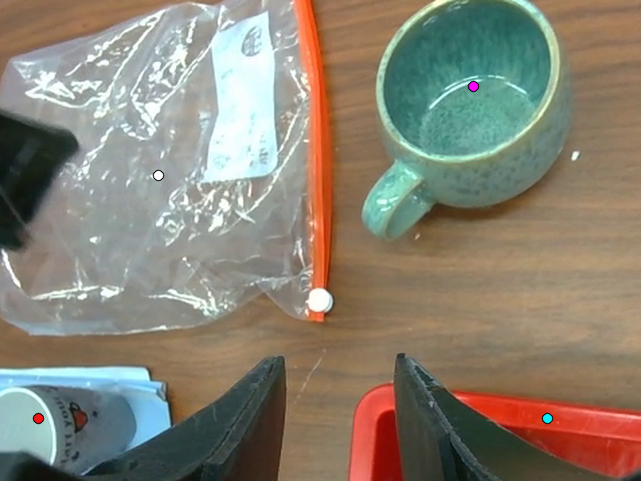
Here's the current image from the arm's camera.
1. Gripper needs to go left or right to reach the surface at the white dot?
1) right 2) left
2
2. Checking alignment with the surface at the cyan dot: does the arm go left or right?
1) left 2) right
2
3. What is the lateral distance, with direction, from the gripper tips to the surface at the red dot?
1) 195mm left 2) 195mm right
1
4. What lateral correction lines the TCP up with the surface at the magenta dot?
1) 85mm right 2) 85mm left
1
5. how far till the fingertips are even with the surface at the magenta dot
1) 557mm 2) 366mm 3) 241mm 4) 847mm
3
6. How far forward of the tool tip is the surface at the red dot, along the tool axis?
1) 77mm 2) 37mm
1
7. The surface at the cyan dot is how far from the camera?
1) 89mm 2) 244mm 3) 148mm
2
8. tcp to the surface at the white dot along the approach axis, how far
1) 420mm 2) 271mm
2
